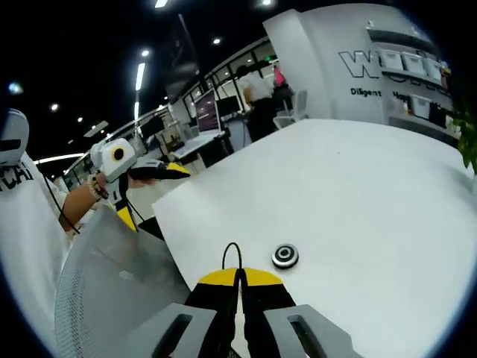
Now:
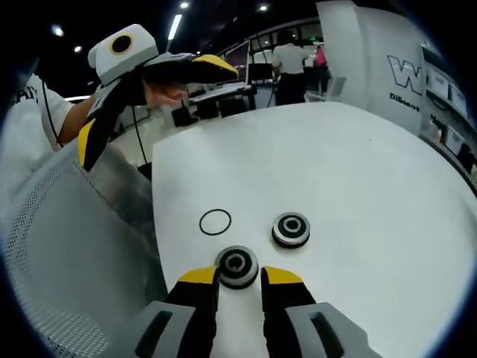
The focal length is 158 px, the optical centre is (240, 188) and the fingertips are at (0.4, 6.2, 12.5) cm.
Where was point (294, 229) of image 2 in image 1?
[286, 255]
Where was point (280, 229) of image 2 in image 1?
[276, 257]
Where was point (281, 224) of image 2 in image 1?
[276, 254]
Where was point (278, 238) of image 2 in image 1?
[276, 263]
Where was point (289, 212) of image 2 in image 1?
[281, 244]
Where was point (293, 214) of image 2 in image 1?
[284, 245]
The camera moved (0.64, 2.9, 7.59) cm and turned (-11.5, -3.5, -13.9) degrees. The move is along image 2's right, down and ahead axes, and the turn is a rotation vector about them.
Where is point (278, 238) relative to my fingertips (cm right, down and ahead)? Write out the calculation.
In image 1: (276, 263)
Lens distortion: small
Corrected for the turn = (276, 263) rotated by (11.5, 3.5, 13.9) degrees = (269, 235)
Parallax in x = 269 - 278 = -9 px, too small to triangulate
Estimated depth ~ 15.7 cm
Right of the camera ~ 4.0 cm
Down from the camera ~ 5.2 cm
From the fingertips = (right, down, depth) - fingertips = (4.0, 5.2, 15.7) - (0.4, 6.2, 12.5) = (3.6, -1.0, 3.2) cm
Is that point where the fingertips would close? no
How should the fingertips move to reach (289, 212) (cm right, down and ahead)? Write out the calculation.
In image 1: (281, 244)
Lens distortion: small
Corrected for the turn = (281, 244) rotated by (11.5, 3.5, 13.9) degrees = (278, 220)
Parallax in x = 278 - 289 = -11 px
Pixels from centre = 278 - 240 = 38 px
Depth = (focal length * move right - pixels from centre * move ahead) / parallax = (158 * 0.64 - 38 * 7.59) / (-11) = (101.12 - 288.42) / (-11) = -187.3 / (-11) = 17.0 cm
Right of the camera ~ 5.5 cm
Down from the camera ~ 2.7 cm
From the fingertips = (right, down, depth) - fingertips = (5.5, 2.7, 17.0) - (0.4, 6.2, 12.5) = (5.1, -3.5, 4.5) cm
Is that point where the fingertips would close? no
